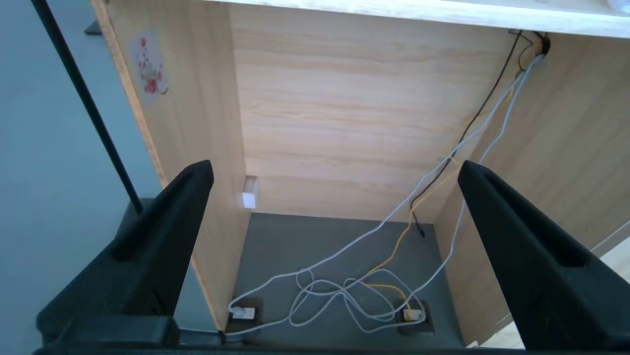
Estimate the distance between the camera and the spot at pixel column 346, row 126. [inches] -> around 41.0 inches
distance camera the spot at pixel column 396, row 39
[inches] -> around 33.2 inches
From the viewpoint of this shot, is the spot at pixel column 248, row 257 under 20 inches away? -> no
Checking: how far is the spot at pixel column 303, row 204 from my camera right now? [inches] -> around 51.9 inches
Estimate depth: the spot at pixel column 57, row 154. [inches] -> around 55.6 inches
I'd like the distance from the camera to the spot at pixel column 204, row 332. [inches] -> around 42.1 inches
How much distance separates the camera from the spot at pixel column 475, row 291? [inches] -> around 41.6 inches
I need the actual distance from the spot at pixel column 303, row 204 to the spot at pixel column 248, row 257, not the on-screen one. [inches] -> around 11.3 inches
